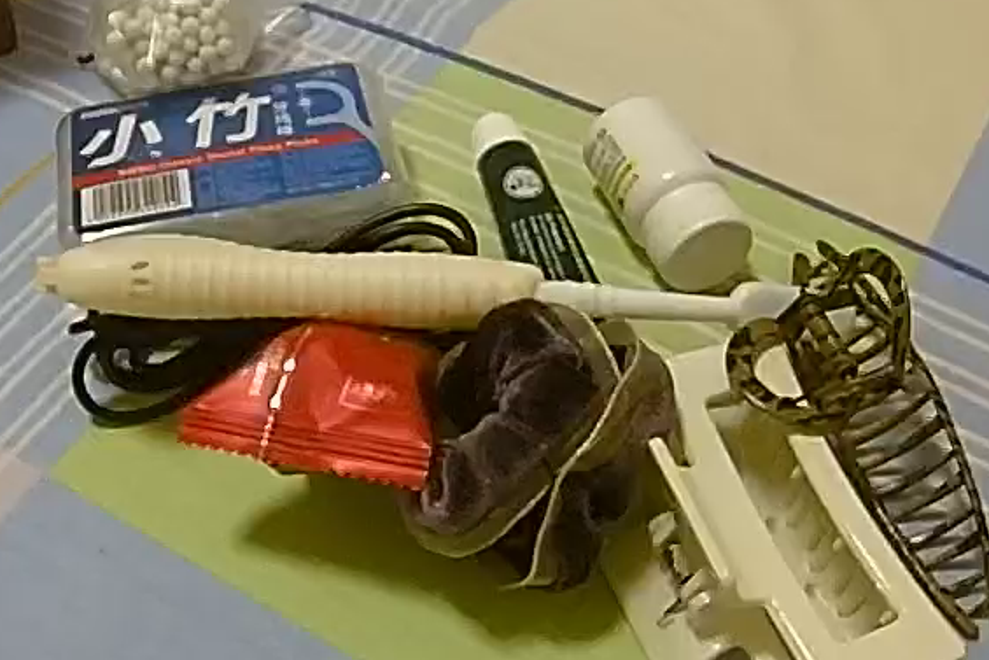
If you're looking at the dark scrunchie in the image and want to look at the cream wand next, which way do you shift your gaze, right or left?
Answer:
left
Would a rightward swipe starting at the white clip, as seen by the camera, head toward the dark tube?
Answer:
no
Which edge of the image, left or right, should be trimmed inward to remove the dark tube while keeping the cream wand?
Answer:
right
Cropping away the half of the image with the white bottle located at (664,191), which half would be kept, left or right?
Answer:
left
